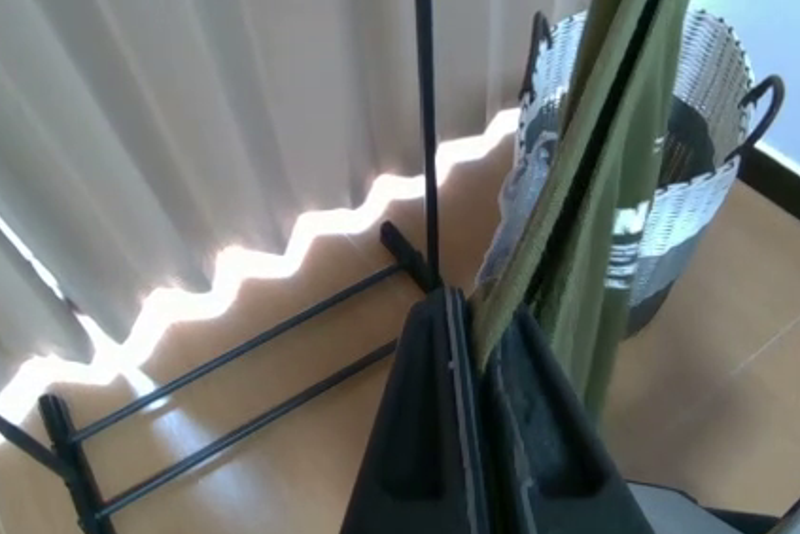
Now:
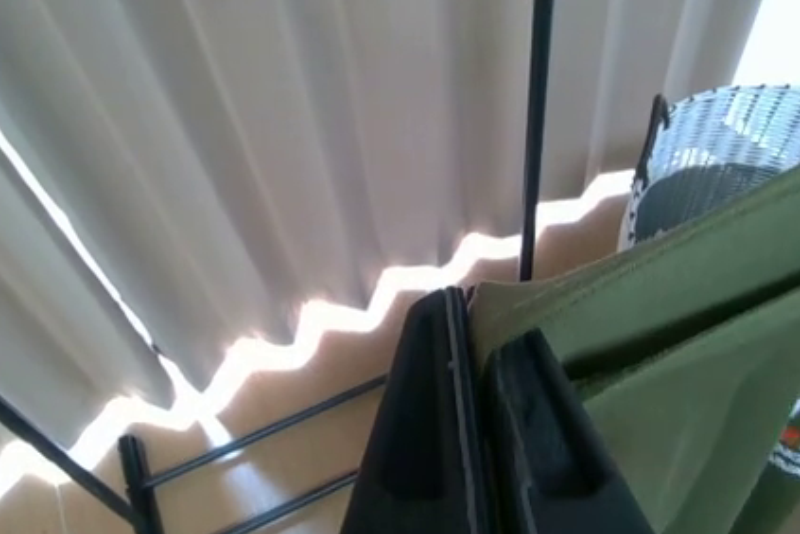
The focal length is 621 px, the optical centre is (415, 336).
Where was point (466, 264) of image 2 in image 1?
[379, 205]
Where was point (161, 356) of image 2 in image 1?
[77, 312]
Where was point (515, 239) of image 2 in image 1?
[421, 178]
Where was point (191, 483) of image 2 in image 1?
[119, 434]
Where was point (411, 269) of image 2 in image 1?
[326, 213]
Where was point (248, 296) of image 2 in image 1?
[161, 244]
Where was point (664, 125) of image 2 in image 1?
[547, 45]
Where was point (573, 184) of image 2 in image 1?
[477, 121]
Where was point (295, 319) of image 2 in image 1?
[211, 266]
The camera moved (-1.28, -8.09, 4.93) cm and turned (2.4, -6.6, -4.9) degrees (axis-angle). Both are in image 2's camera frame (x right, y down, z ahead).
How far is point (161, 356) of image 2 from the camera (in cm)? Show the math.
Same point in image 1: (77, 312)
Lens distortion: small
Corrected for the turn = (77, 312) rotated by (-2.4, 6.6, 4.9) degrees = (167, 314)
Disparity in y = 314 - 356 = -42 px
Pixels from centre = 314 - 336 = -22 px
Depth = (focal length * move down - pixels from centre * move ahead) / disparity = (621 * (-8.09) - (-22) * 4.93) / (-42) = (-5023.89 - (-108.46)) / (-42) = -4915.43 / (-42) = 117.0 cm
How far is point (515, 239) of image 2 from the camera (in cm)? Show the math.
Same point in image 1: (421, 178)
Lens distortion: small
Corrected for the turn = (421, 178) rotated by (-2.4, 6.6, 4.9) degrees = (505, 208)
Disparity in y = 208 - 239 = -31 px
Pixels from centre = 208 - 336 = -128 px
Depth = (focal length * move down - pixels from centre * move ahead) / disparity = (621 * (-8.09) - (-128) * 4.93) / (-31) = (-5023.89 - (-631.04)) / (-31) = -4392.85 / (-31) = 141.7 cm
